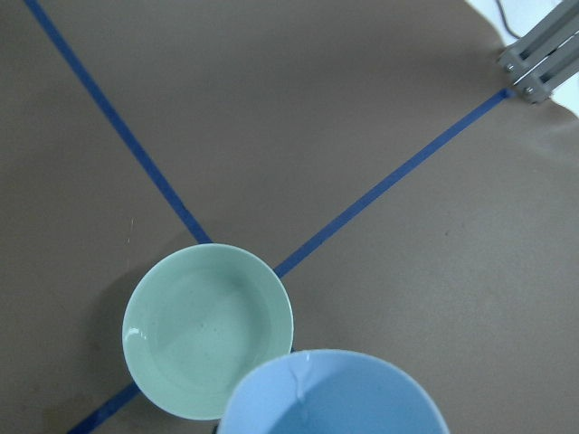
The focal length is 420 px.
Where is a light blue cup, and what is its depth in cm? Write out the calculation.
Location: (318, 391)
Edge pixels: (234, 391), (424, 391)
Size in the image = 424 − 234 = 190 px
Real size ≈ 7.5 cm
Distance = focal length × real size ÷ size in the image = 420 × 7.5 ÷ 190 = 16.6 cm
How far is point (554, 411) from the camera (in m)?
0.37
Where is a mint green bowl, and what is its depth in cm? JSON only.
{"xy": [208, 314], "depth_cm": 33.9}
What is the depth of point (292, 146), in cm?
40.2
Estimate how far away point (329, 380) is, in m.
0.17
